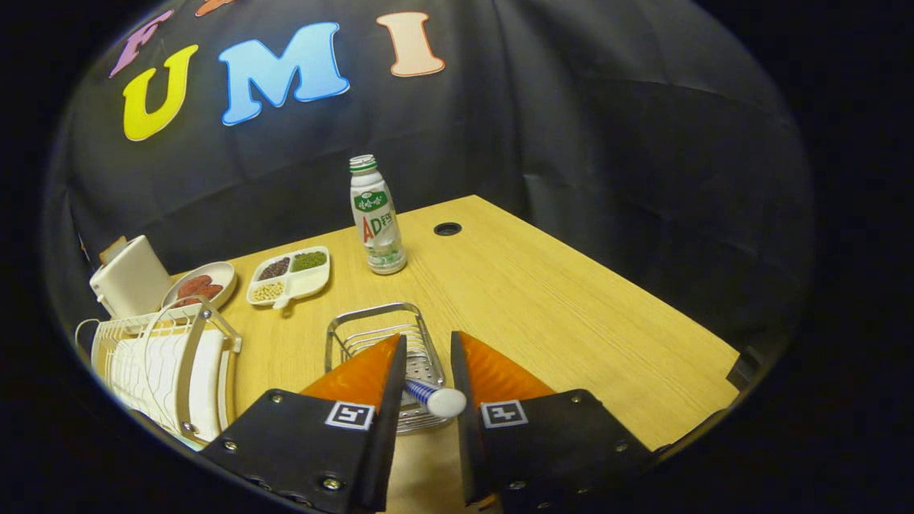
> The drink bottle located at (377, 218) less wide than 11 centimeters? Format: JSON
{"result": true}
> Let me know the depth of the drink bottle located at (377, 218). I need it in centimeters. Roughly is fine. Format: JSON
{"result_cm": 35}
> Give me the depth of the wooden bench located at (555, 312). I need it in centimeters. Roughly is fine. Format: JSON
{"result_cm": 26}
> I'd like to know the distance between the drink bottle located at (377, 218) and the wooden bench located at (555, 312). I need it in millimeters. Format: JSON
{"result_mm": 260}
